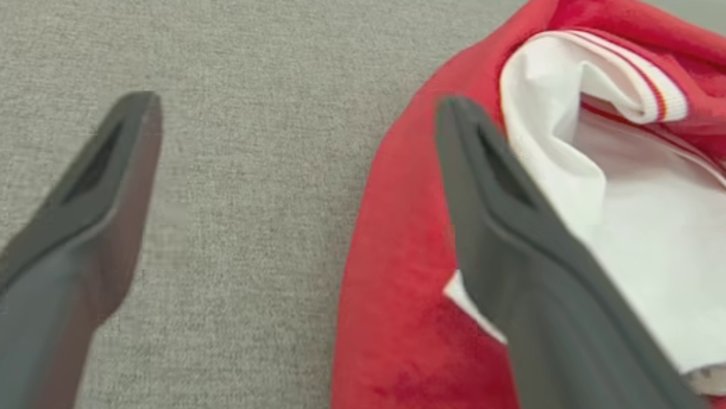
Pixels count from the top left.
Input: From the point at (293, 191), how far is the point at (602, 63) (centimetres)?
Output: 11.4 centimetres.
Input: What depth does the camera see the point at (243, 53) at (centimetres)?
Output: 30.4 centimetres.
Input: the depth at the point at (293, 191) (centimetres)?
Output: 25.5 centimetres.
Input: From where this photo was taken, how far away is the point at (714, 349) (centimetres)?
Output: 19.9 centimetres.
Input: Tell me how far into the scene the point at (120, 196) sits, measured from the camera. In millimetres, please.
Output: 82 millimetres.
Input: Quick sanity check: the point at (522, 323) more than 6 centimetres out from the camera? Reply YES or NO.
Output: YES.
